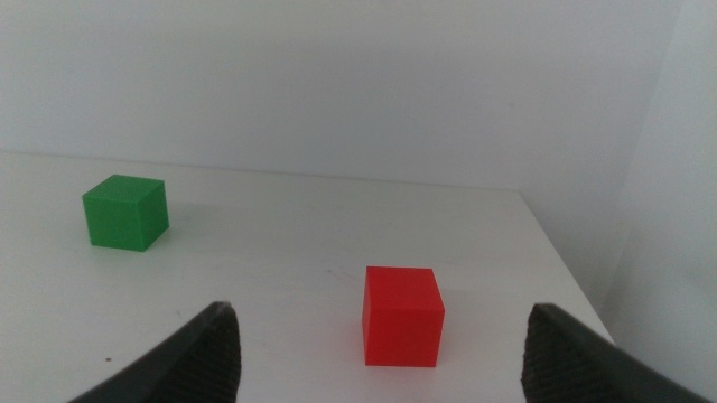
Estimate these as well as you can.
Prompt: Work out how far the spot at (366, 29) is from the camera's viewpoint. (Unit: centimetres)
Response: 58.8 cm

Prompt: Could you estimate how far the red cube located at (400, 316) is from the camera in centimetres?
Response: 34.2 cm

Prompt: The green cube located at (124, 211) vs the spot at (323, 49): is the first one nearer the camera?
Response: yep

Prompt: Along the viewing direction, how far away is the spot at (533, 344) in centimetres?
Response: 11.3 cm

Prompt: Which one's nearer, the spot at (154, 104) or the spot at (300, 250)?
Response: the spot at (300, 250)

